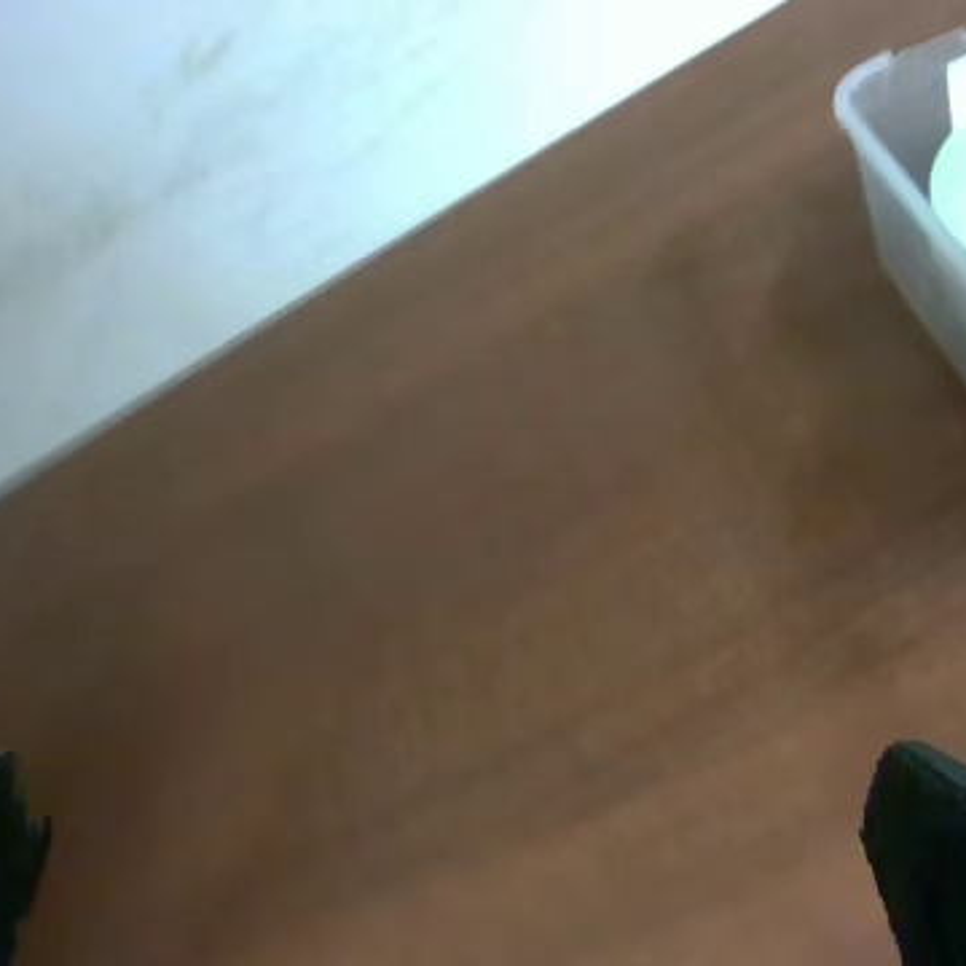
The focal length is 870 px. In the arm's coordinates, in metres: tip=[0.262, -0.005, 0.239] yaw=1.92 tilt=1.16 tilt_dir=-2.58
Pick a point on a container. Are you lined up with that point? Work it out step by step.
Container: pixel (945, 84)
Spot straight below the gripper: below the image
Offset right in the image ~ 0.142 m
Offset up in the image ~ 0.317 m
Image right, in the arm's axes = (cos(yaw), sin(yaw)) = (cos(1.92), sin(1.92)) = (-0.342, 0.940)
Image up, in the arm's axes = (-sin(yaw), cos(yaw)) = (-0.940, -0.342)
Move = offset right * image right + offset up * image up = 0.142 * (-0.342, 0.940) + 0.317 * (-0.940, -0.342) = (-0.347, 0.025) m
New position = tip + move = (0.262, -0.005) + (-0.347, 0.025) = (-0.085, 0.020) m
Distance to move = sqrt((-0.347)**2 + 0.025**2) = 0.348 m
Lined up (within 0.02 m)? 0.348 >= 0.02, so no
